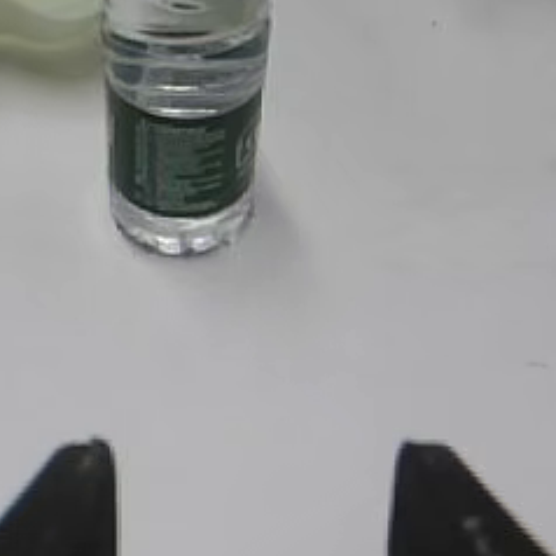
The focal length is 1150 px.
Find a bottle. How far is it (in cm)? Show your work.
Position in the image: (185, 26)
Endpoints: (101, 29), (269, 29)
Apparent span = 269 - 101 = 168 px
True span ≈ 5.6 cm
Distance = focal length × true span / apparent span = 1150 × 5.6 / 168 = 38.3 cm
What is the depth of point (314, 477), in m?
0.391
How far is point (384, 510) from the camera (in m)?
0.385
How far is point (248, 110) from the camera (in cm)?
40.6
